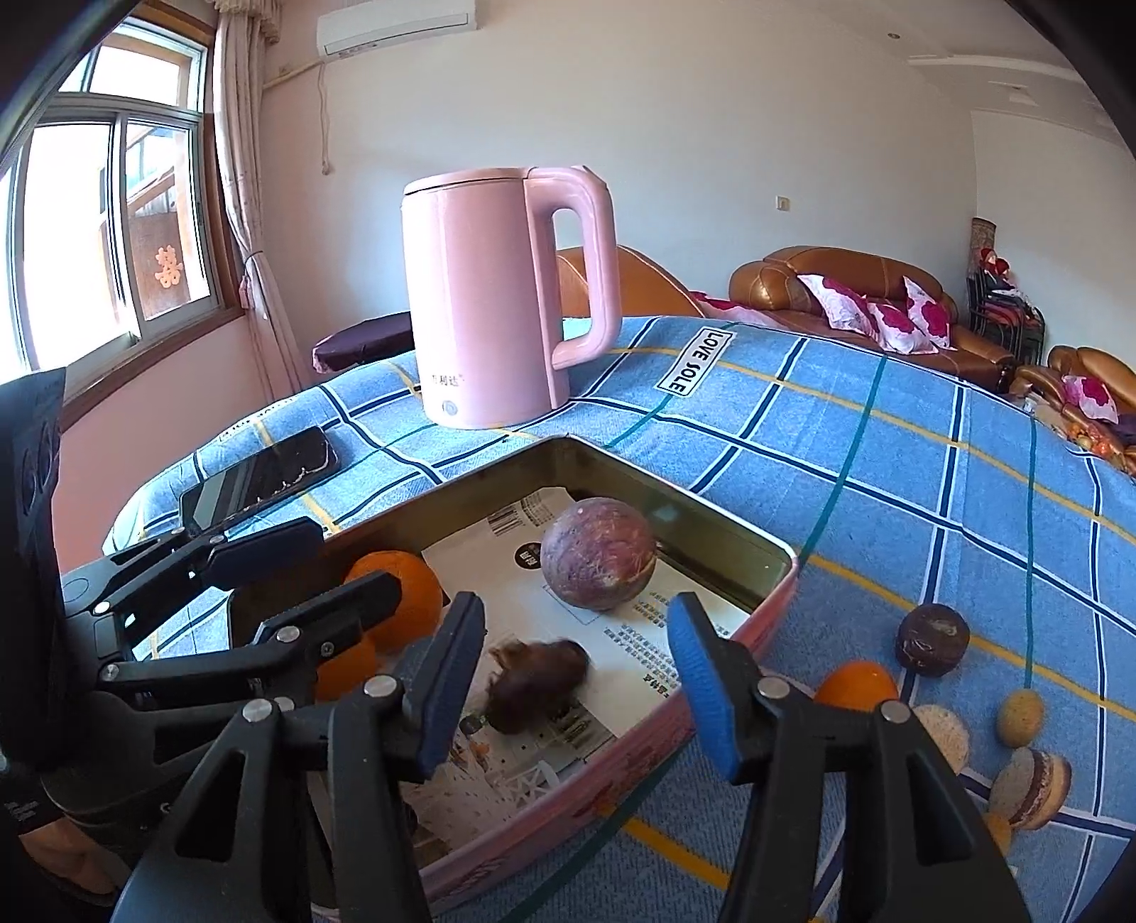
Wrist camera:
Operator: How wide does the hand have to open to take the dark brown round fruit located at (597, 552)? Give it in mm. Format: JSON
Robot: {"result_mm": 48}
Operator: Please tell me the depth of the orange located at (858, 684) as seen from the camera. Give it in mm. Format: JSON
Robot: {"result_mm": 116}
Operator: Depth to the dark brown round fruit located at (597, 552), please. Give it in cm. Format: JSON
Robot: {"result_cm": 17}
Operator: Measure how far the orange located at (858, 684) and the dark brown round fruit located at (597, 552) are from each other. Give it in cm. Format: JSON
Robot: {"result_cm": 11}
